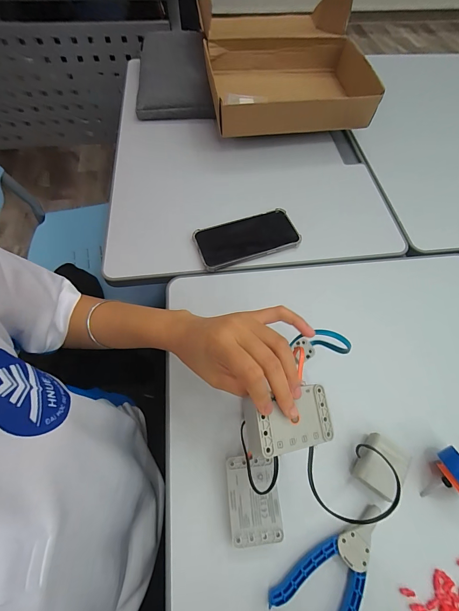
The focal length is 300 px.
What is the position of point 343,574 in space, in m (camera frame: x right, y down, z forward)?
(0.111, 0.255, 0.297)

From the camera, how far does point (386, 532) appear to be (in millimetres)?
315

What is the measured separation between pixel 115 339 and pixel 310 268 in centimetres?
29.9

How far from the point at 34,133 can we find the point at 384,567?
1419mm

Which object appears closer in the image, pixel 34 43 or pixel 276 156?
pixel 276 156

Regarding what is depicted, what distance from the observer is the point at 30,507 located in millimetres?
208

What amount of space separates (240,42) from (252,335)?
68.3 centimetres

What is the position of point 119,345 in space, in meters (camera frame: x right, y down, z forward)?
(-0.133, 0.047, 0.379)

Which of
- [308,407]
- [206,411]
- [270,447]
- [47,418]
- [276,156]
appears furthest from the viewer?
[276,156]

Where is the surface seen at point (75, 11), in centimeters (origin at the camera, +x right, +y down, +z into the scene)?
(-43.1, -83.9, 82.5)

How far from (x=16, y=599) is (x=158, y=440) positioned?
525 millimetres

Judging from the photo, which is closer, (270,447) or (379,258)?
(270,447)

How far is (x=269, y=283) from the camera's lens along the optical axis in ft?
1.551

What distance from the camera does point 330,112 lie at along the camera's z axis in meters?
0.527

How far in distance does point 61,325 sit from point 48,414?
0.610 ft

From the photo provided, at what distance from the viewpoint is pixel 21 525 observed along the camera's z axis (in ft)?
0.662

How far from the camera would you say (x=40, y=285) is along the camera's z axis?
33.7cm

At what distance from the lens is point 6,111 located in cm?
98.5

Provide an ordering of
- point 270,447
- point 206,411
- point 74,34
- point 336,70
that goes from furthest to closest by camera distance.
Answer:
point 74,34 → point 336,70 → point 206,411 → point 270,447

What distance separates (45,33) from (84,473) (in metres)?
1.148

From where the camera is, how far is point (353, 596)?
28.3 cm

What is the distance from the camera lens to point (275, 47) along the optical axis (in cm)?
61.3
